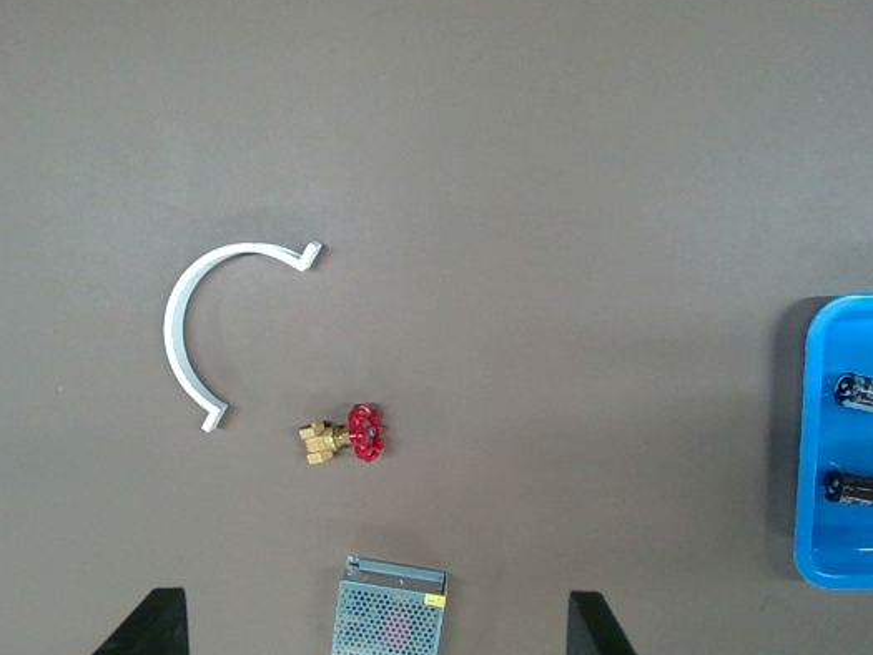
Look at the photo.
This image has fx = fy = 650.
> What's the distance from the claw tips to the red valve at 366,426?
40.7 cm
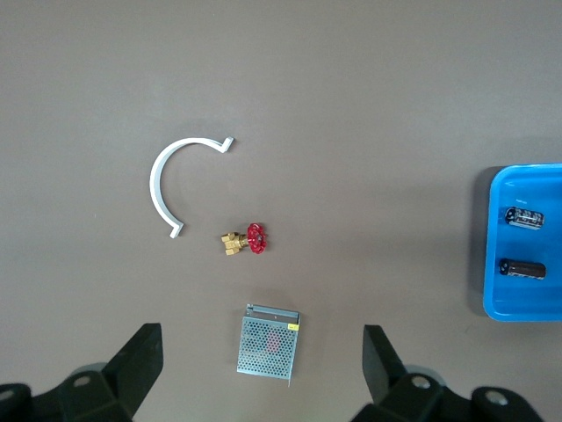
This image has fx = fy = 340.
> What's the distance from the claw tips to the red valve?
40.6 cm
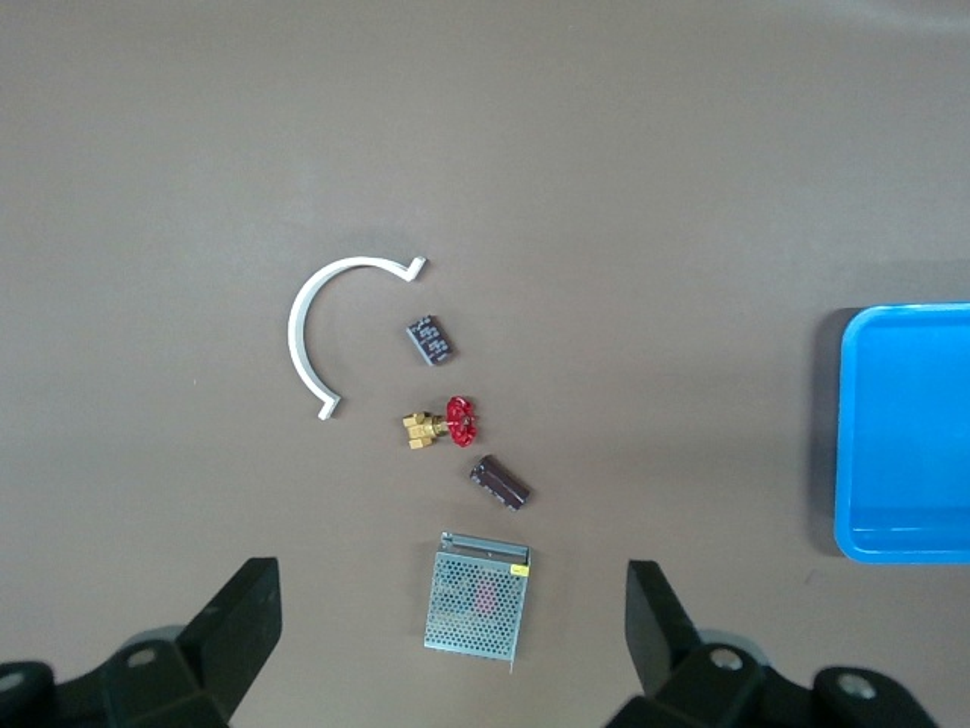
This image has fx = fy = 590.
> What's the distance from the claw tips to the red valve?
43.4 cm
